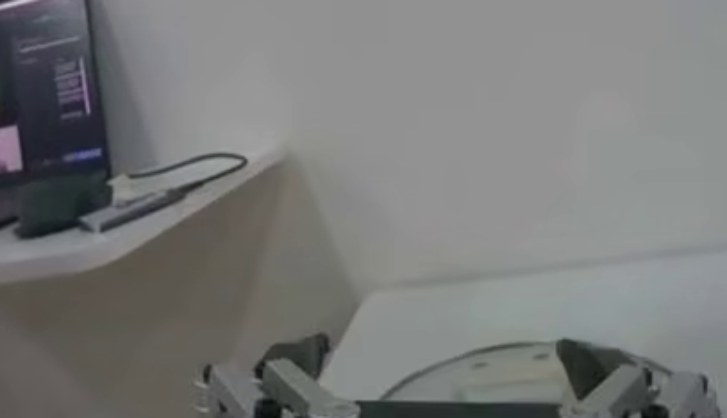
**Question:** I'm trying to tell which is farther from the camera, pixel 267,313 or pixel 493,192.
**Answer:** pixel 267,313

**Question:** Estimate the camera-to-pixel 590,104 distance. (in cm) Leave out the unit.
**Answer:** 63

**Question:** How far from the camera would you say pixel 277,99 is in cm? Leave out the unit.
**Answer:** 74

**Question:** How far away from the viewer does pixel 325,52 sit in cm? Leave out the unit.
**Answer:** 70

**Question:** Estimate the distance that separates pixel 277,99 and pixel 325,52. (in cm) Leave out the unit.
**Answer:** 9

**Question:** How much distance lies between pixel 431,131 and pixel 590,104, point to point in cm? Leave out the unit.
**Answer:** 18

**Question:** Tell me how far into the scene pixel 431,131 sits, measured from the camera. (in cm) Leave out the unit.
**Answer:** 69

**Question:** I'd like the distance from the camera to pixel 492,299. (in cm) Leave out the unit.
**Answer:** 65

